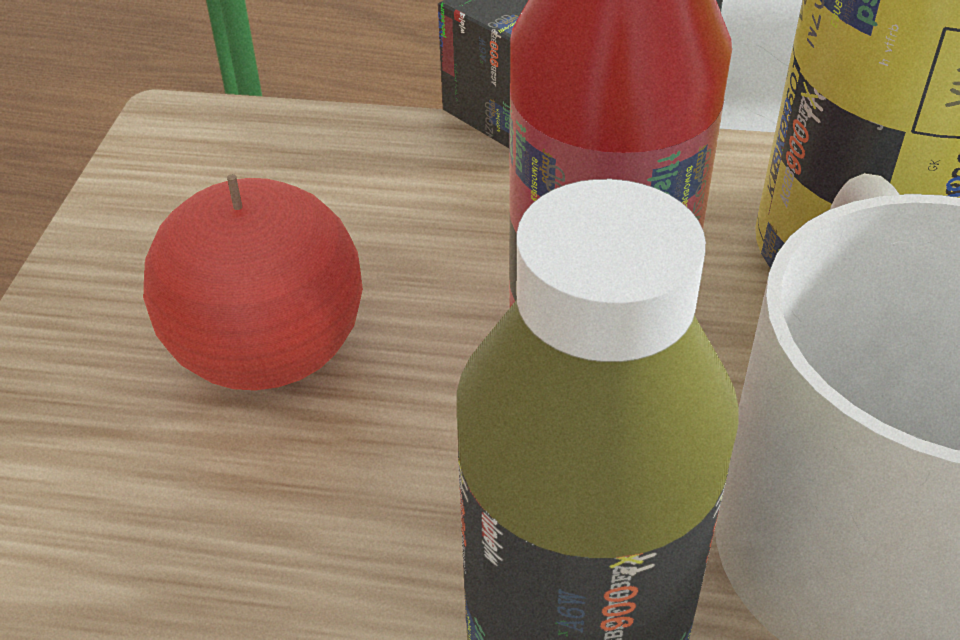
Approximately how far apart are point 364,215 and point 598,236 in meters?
0.22

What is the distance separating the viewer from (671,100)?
0.847 ft

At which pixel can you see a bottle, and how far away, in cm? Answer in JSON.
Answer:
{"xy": [594, 427], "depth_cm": 18.4}

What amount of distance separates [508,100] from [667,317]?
236 mm

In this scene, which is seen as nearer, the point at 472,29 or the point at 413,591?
the point at 413,591

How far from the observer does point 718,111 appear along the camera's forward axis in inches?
10.84

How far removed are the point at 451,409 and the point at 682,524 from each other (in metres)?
0.13

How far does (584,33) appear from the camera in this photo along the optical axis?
10.00 inches

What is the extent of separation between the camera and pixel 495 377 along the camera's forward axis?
19.4 centimetres

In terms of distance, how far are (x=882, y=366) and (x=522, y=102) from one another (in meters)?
0.12

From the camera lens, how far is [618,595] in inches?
8.15

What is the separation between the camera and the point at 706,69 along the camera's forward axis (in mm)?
261

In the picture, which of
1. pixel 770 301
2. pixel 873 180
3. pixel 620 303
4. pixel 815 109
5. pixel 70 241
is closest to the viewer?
pixel 620 303

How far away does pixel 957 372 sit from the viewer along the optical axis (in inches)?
11.32

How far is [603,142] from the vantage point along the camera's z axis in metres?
0.27

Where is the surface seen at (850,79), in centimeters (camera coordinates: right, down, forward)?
(9.7, -6.3, 29.3)

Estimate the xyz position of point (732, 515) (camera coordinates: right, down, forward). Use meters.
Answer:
(0.061, 0.048, 0.272)

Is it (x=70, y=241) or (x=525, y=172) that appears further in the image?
(x=70, y=241)
